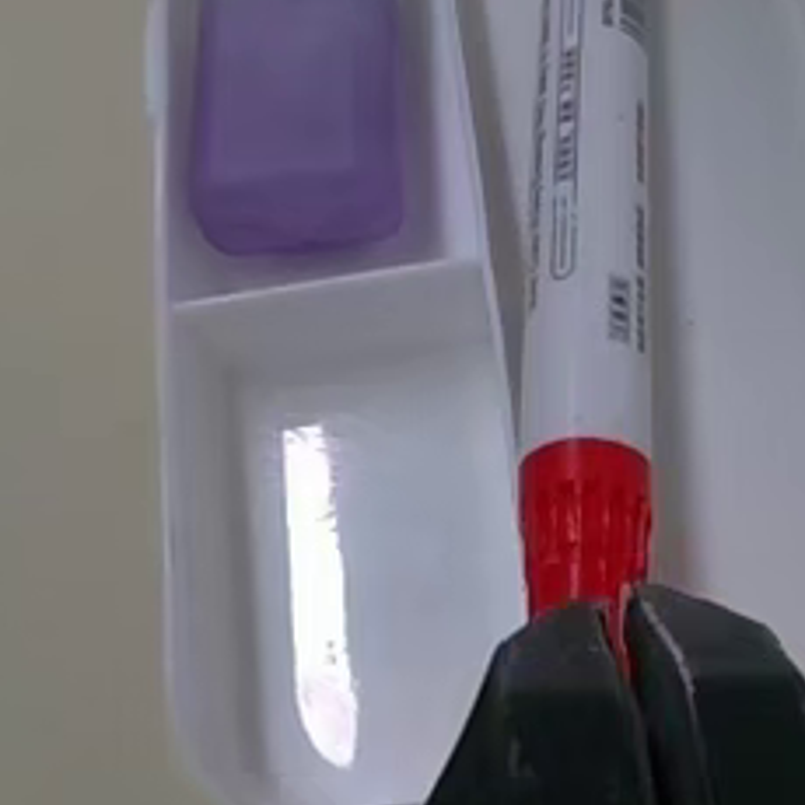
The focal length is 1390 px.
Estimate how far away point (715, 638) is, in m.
0.08
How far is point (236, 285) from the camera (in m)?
0.17
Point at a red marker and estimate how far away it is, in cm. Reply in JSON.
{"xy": [586, 365], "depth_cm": 14.2}
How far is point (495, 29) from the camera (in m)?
0.18
